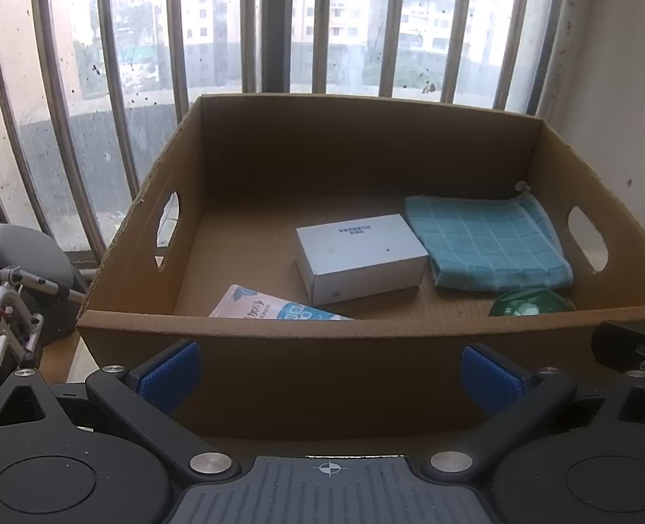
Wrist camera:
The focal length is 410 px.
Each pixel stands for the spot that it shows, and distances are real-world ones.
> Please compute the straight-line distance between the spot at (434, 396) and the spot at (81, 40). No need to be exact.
72 cm
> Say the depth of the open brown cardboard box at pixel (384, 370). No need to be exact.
19 cm
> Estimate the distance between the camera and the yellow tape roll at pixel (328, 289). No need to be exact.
This photo doesn't show any yellow tape roll.
